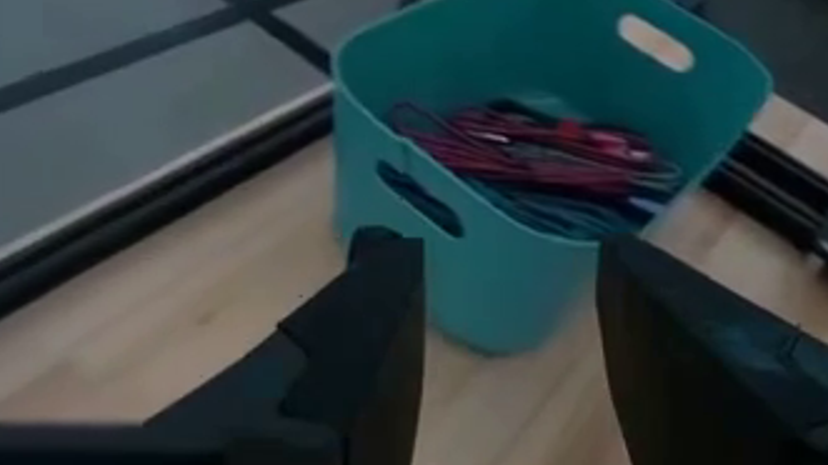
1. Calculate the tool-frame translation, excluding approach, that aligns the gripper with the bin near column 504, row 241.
The sideways and vertical offset from the gripper's axis to the bin near column 504, row 241 is 1.5 cm right and 12.3 cm down.
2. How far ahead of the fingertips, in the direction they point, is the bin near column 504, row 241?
The axial distance from the jaws to the bin near column 504, row 241 is 24.7 cm.
